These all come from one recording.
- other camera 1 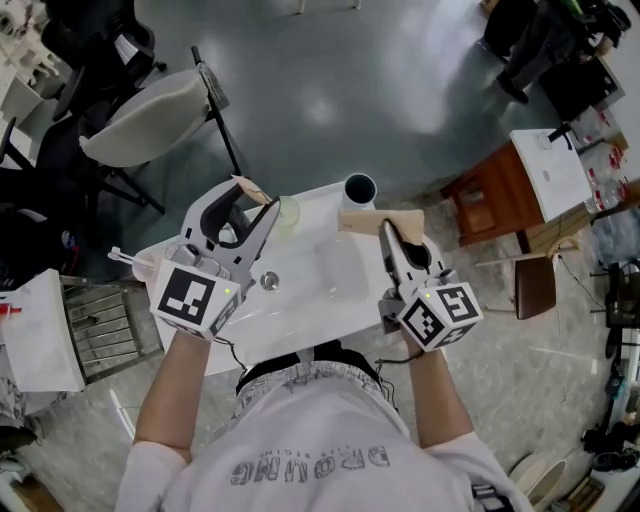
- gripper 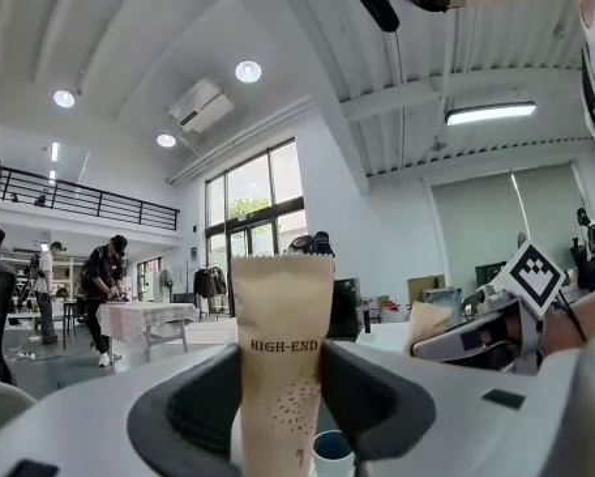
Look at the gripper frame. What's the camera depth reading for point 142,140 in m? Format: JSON {"answer_m": 4.98}
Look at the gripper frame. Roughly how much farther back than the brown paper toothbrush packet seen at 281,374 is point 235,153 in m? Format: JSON {"answer_m": 5.10}
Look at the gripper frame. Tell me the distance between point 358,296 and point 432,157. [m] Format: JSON {"answer_m": 2.64}
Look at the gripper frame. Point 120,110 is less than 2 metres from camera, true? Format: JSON {"answer": false}
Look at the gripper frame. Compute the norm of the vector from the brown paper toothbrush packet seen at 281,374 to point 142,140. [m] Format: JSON {"answer_m": 7.74}
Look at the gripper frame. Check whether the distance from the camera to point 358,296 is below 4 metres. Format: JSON {"answer": true}
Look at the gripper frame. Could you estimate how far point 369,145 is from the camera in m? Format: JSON {"answer_m": 2.65}
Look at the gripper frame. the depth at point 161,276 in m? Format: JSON {"answer_m": 4.76}
